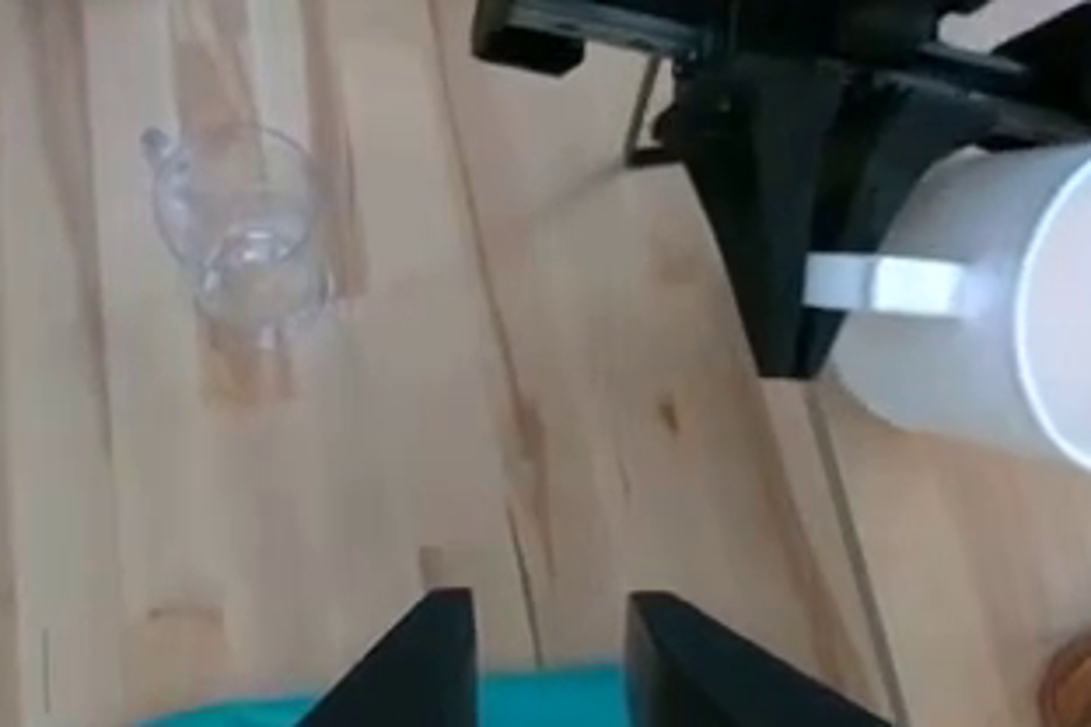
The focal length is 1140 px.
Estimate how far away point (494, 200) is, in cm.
57.8
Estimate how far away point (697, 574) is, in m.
0.51
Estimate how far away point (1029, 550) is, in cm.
36.5
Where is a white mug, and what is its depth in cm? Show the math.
Position in the image: (1061, 295)
Opposite edges: (1025, 152), (1063, 461)
Size in pixels = sqrt((1063 - 1025)^2 + (461 - 152)^2) = 311 px
Physical size: about 7.5 cm
Depth = focal length * physical size / size in pixels = 1140 * 7.5 / 311 = 27.5 cm
